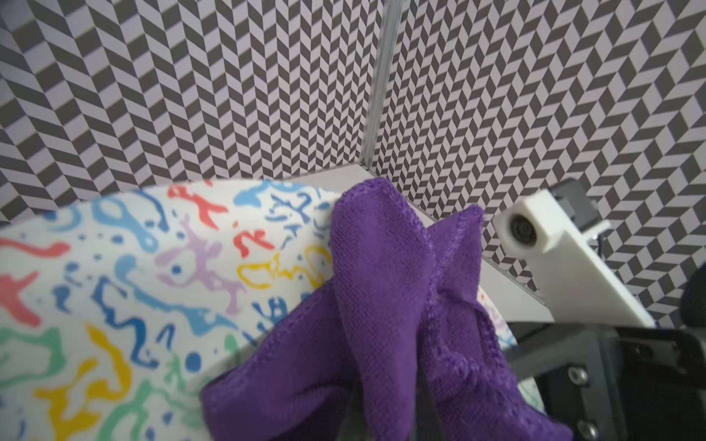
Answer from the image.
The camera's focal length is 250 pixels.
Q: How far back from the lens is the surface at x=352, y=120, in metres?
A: approximately 0.719 metres
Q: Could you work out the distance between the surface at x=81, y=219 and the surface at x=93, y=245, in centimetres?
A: approximately 0.8 centimetres
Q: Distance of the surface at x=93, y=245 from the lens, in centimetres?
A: approximately 6.9 centimetres
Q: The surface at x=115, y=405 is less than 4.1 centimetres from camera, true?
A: no
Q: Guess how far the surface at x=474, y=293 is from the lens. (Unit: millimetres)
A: approximately 115 millimetres
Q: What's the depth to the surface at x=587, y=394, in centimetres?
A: approximately 9.8 centimetres
